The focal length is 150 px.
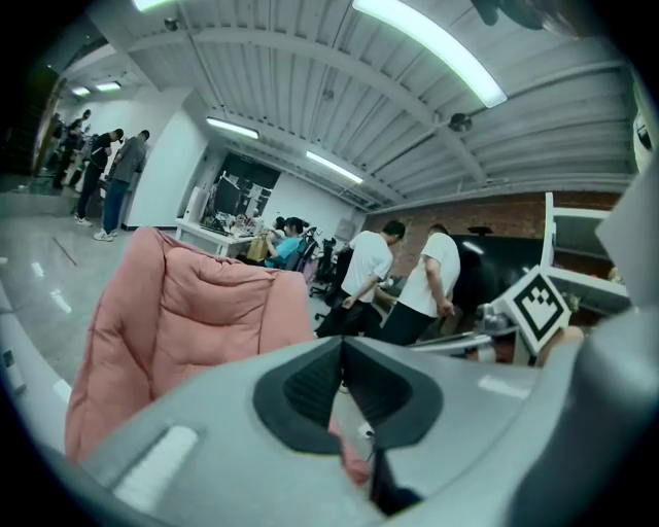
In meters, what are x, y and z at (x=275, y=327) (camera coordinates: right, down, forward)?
(-0.207, 0.228, 0.492)

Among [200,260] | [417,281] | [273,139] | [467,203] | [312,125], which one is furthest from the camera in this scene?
[273,139]

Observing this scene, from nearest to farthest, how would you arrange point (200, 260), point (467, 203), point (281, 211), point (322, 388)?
point (322, 388)
point (200, 260)
point (467, 203)
point (281, 211)

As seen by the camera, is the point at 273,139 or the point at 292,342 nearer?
the point at 292,342

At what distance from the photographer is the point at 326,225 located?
14.090 feet

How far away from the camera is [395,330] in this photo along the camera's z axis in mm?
1047

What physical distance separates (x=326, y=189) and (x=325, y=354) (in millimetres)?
4417

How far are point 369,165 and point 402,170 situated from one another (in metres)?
0.679

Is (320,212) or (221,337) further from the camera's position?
(320,212)

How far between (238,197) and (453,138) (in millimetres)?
2776

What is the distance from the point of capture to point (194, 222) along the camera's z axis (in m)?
1.144

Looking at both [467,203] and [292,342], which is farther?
[467,203]

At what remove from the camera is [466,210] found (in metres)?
1.805

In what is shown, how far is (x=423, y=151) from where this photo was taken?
1.835 meters

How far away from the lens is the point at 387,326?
111.7cm

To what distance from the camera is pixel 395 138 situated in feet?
6.067

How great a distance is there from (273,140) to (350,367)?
160.87 inches

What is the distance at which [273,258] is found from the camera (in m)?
1.614

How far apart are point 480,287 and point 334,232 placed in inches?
144.45

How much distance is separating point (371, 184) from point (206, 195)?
10.077ft

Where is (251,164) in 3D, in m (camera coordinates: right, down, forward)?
(-2.281, -2.659, 3.526)

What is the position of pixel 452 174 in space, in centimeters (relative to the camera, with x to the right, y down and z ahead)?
(187.1, -140.2, 195.5)

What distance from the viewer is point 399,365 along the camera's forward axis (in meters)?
0.066
